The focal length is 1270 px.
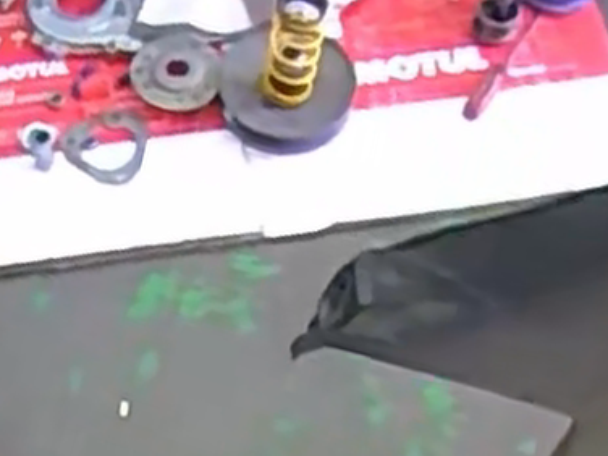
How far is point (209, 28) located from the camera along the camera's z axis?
157.4cm

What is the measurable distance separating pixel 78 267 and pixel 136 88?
0.780 ft

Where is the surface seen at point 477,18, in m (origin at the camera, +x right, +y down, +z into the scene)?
(0.209, -0.257, 1.615)

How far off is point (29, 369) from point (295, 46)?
0.474m

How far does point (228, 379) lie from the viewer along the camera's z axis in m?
1.399

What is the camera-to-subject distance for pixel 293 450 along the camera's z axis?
4.474ft

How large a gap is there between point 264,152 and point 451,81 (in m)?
0.258

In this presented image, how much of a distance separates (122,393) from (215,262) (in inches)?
7.28

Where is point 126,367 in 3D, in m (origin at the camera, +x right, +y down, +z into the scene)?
(-0.197, 0.156, 1.391)

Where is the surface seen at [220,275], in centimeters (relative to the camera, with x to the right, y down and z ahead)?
(-9.5, 5.4, 143.3)

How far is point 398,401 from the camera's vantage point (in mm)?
1398

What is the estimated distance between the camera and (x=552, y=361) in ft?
1.137

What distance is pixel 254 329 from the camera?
142.0 centimetres

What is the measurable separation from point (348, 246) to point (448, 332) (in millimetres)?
1092

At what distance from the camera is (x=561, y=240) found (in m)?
0.335

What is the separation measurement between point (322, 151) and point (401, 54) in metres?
0.158

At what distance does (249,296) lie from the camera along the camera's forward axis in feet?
4.691

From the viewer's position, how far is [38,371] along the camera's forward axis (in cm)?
137.3
